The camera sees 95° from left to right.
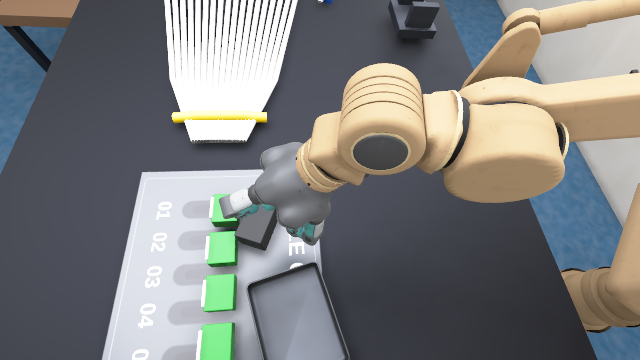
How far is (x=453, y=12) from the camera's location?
2.305 metres

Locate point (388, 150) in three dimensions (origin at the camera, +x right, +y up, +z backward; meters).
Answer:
(0.053, 0.023, -0.224)

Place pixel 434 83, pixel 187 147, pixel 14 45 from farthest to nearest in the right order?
1. pixel 14 45
2. pixel 434 83
3. pixel 187 147

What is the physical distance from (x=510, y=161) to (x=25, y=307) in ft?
2.513

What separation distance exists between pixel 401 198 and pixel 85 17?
1.033 metres

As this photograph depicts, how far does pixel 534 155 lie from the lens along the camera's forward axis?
0.200 m

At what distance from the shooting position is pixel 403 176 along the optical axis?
0.717 metres

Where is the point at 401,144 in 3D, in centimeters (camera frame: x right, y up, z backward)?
(6.1, 2.7, -21.8)

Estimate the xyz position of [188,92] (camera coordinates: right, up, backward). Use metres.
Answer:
(-0.332, 0.221, -0.739)

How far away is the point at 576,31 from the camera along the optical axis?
1.790m

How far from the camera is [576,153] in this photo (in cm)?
177.6

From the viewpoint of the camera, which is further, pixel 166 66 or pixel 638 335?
pixel 638 335

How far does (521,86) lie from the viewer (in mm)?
228

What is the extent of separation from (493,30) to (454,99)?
2594 mm

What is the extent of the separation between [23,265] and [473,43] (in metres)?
2.605

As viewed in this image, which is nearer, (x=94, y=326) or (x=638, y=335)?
(x=94, y=326)

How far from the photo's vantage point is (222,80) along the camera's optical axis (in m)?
0.771

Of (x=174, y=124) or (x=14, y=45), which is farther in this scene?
(x=14, y=45)

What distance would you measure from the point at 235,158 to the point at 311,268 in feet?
1.027

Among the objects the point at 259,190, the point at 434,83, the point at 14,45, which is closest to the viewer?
the point at 259,190

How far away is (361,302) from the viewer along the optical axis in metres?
0.577

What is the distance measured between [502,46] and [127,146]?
2.441 ft

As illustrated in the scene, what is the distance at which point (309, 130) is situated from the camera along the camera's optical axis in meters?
0.752
